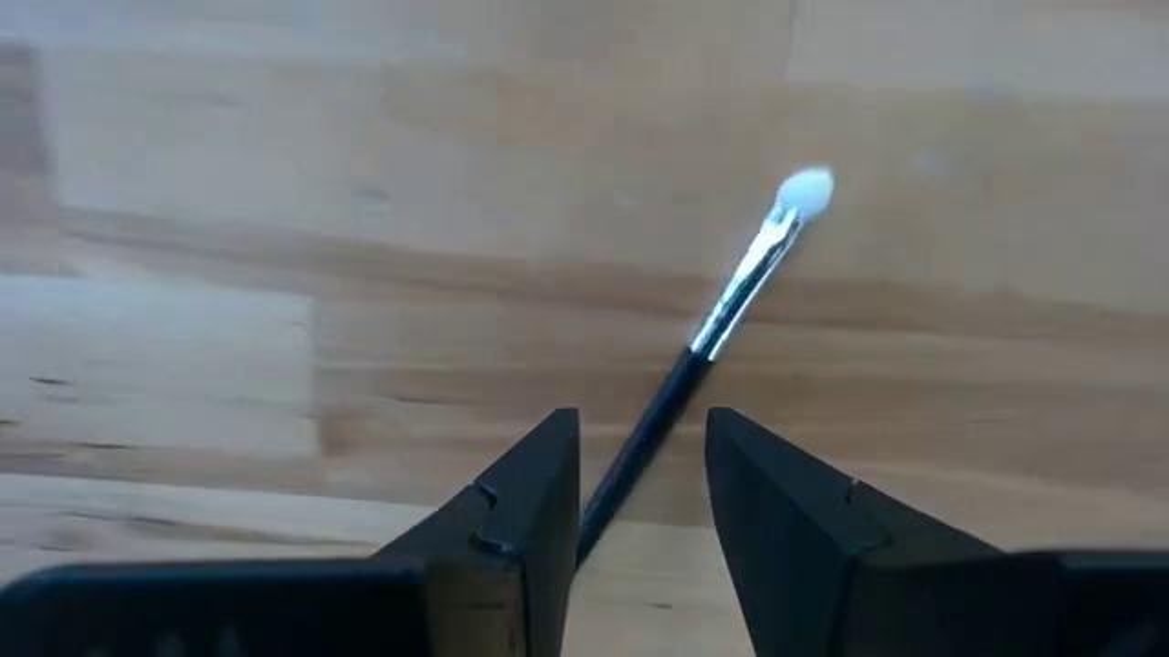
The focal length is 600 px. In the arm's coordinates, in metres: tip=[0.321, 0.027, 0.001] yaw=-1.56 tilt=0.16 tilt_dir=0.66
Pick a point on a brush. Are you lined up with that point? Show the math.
Brush: pixel (729, 320)
Going straight down, the gripper lands at: (653, 409)
Error right in the image ≈ 0.014 m
Error up in the image ≈ 0.019 m
Image right, in the arm's axes = (cos(yaw), sin(yaw)) = (cos(-1.56), sin(-1.56)) = (0.011, -1.000)
Image up, in the arm's axes = (-sin(yaw), cos(yaw)) = (1.000, 0.011)
Move = error right * image right + error up * image up = 0.014 * (0.011, -1.000) + 0.019 * (1.000, 0.011) = (0.019, -0.014) m
New position = tip + move = (0.321, 0.027) + (0.019, -0.014) = (0.340, 0.013) m
Length of the move = sqrt(0.019^2 + (-0.014)^2) = 0.024 m
Lined up (within 0.02 m)? 0.024 >= 0.02, so no
